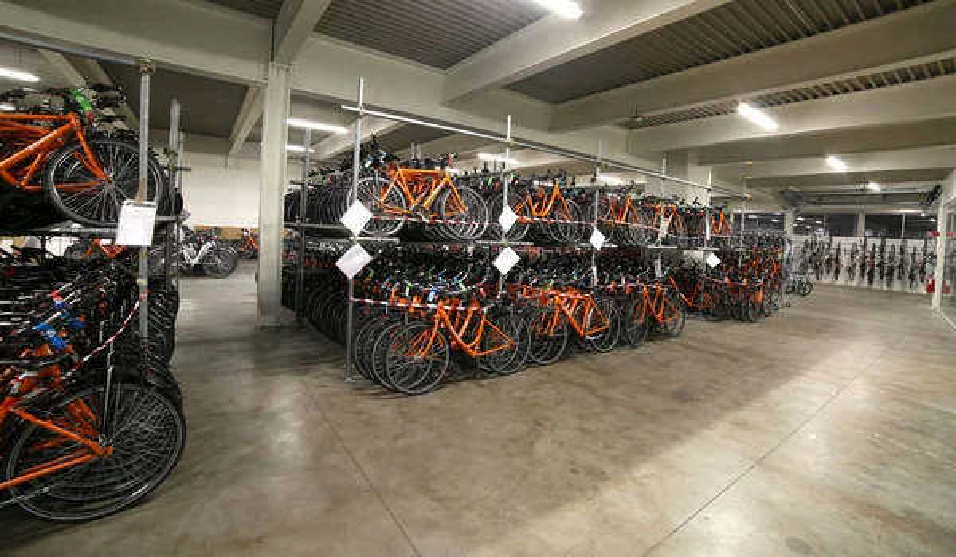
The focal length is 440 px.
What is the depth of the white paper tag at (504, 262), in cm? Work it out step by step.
Edge pixels: (514, 250), (496, 269)
Real size: about 24.9 cm
Size in the image = sqrt((514 - 496)^2 + (269 - 250)^2) = 26 px
Distance = focal length * real size / size in the image = 440 * 24.9 / 26 = 421.4 cm
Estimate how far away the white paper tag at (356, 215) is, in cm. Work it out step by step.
Edge pixels: (366, 207), (346, 229)
Real size: about 23.5 cm
Size in the image = sqrt((366 - 346)^2 + (229 - 207)^2) = 30 px
Distance = focal length * real size / size in the image = 440 * 23.5 / 30 = 344.7 cm
